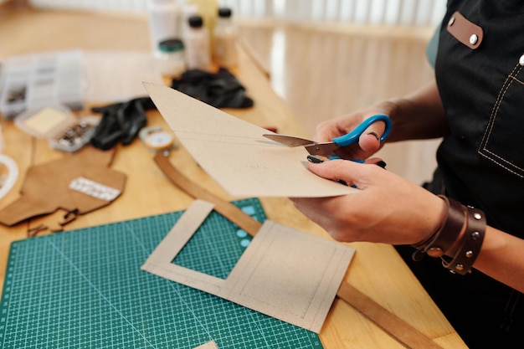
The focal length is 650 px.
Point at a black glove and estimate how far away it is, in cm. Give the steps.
Pixel: (213, 88)
Endpoints: (173, 79), (252, 100)
Span in the image = √((252 - 173)² + (100 - 79)²) = 82 px
Actual span ≈ 14.7 cm
Depth = focal length × actual span / span in the image = 650 × 14.7 / 82 = 116.5 cm
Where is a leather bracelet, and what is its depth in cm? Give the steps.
Pixel: (468, 243)
Endpoints: (456, 272), (481, 211)
Span in the image = √((481 - 456)² + (272 - 211)²) = 66 px
Actual span ≈ 7.0 cm
Depth = focal length × actual span / span in the image = 650 × 7.0 / 66 = 68.9 cm
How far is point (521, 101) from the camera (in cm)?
73.3
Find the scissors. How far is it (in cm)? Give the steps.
Pixel: (336, 141)
Endpoints: (266, 137), (390, 127)
Span in the image = √((390 - 266)² + (137 - 127)²) = 124 px
Actual span ≈ 15.0 cm
Depth = focal length × actual span / span in the image = 650 × 15.0 / 124 = 78.6 cm
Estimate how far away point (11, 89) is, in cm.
117.3
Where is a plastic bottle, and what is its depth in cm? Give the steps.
Pixel: (225, 39)
Endpoints: (224, 7), (226, 67)
Span in the image = √((226 - 224)² + (67 - 7)²) = 60 px
Actual span ≈ 11.8 cm
Depth = focal length × actual span / span in the image = 650 × 11.8 / 60 = 127.8 cm
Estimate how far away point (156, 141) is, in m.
1.01
